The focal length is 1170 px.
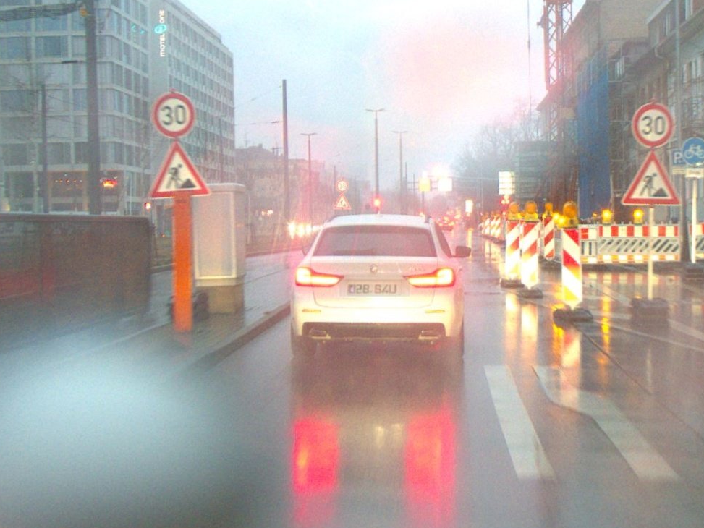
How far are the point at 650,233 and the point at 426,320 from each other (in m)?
19.4

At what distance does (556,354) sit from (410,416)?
6.39m

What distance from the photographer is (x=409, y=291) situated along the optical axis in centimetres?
1117

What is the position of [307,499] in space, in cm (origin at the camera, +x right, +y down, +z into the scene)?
(-41, 208, 1098)

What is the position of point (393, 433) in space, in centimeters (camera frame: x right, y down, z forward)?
(40, 153, 1109)

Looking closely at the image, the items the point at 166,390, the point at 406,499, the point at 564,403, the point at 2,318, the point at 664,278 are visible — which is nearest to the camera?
the point at 2,318

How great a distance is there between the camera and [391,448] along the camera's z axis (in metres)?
11.1

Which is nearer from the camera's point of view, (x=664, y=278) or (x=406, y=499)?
(x=406, y=499)

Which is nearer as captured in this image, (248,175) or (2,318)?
(2,318)

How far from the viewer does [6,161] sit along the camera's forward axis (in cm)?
1549

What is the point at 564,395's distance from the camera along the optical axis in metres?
16.8

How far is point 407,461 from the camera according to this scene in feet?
36.3

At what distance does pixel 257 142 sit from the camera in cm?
1599

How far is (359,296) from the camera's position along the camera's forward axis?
1120 centimetres

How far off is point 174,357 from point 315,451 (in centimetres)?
160

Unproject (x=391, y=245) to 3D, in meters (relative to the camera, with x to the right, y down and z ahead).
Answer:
(0.38, -0.17, 11.21)

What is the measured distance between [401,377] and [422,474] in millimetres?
888

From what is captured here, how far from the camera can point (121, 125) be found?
15.8 metres

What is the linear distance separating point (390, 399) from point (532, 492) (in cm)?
619

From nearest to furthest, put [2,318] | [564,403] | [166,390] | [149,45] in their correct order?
1. [2,318]
2. [166,390]
3. [149,45]
4. [564,403]

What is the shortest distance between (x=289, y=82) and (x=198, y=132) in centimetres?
138

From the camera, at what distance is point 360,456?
1106cm

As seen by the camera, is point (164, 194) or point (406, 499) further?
point (164, 194)
